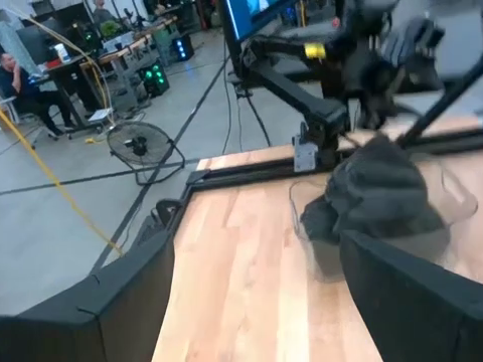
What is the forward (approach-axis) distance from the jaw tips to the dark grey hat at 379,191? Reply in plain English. The approach-axis offset between the TCP and the dark grey hat at 379,191 is 32.5 cm.
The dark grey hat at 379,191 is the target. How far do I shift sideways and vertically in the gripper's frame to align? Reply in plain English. The in-plane displacement from the gripper axis to the dark grey hat at 379,191 amounts to 20.6 cm right and 10.8 cm down.
